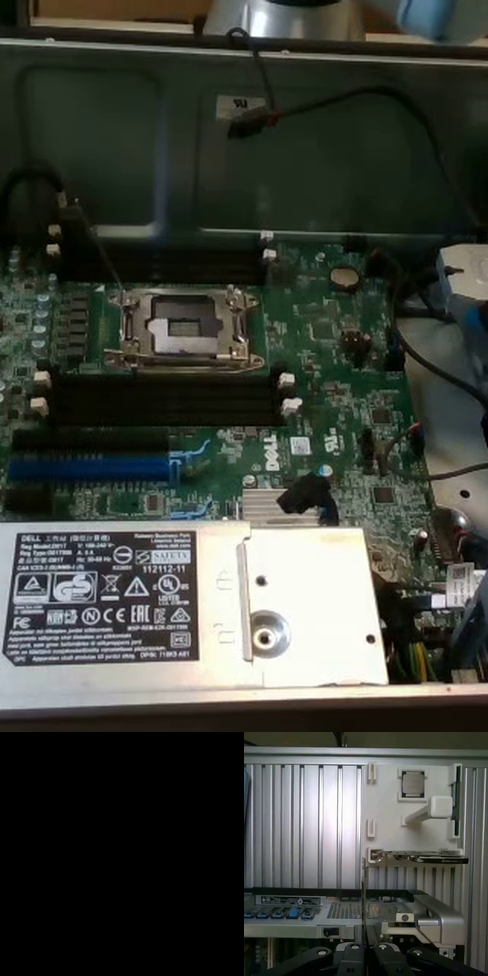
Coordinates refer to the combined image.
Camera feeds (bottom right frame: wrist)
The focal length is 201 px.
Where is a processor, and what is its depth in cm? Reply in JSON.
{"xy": [412, 784], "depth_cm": 39.1}
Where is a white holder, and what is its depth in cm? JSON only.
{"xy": [385, 808], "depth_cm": 40.5}
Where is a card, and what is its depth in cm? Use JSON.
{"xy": [421, 857], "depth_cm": 33.8}
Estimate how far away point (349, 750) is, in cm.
41.2
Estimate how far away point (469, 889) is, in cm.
42.1
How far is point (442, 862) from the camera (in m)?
0.340
